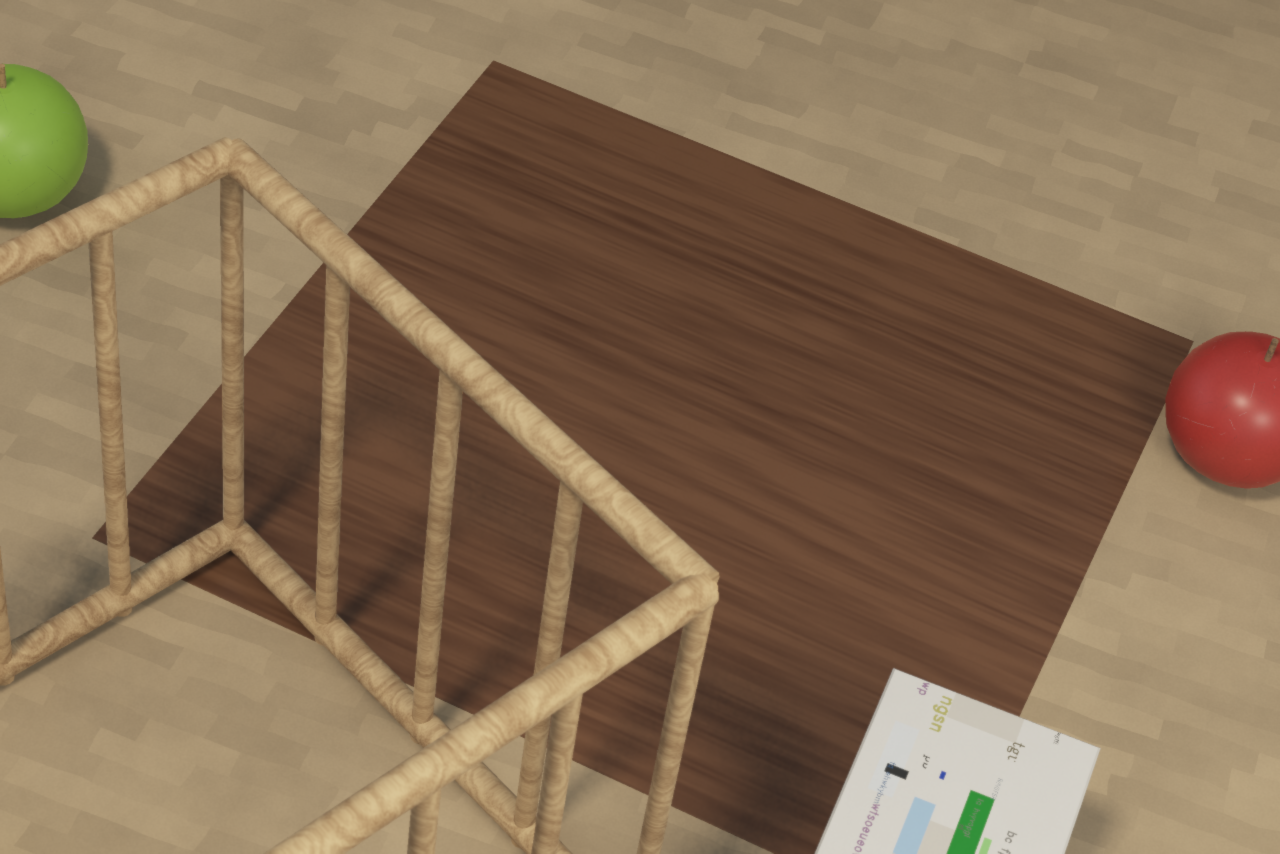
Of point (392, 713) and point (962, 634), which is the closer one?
point (392, 713)

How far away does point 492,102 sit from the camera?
1.085 m

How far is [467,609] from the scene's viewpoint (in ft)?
2.969

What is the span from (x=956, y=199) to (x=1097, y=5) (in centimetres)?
15.8

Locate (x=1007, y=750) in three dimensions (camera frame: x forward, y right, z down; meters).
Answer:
(0.803, 0.114, 0.100)

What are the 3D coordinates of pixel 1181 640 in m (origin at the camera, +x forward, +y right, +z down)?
(0.932, 0.195, 0.077)

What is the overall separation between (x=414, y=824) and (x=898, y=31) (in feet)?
1.952

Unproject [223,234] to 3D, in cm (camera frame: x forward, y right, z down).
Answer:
(79.7, -12.8, -5.9)

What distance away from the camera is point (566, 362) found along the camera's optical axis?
3.247 feet

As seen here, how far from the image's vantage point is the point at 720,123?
1.093 m

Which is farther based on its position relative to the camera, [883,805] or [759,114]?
[759,114]

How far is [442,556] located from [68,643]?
0.156 meters

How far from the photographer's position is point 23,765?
0.842 metres

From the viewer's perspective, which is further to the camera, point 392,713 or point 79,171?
point 79,171

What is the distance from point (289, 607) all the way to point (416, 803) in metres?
0.267

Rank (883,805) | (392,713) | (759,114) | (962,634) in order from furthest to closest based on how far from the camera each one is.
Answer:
(759,114) > (962,634) > (392,713) > (883,805)

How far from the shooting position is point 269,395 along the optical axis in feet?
3.154

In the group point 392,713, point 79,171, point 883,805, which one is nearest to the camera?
point 883,805

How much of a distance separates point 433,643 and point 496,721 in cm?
18.5

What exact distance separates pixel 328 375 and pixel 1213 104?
20.08 inches

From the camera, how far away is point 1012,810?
0.788 m

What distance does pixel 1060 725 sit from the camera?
0.901 meters

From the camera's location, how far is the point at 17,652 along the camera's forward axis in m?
0.857
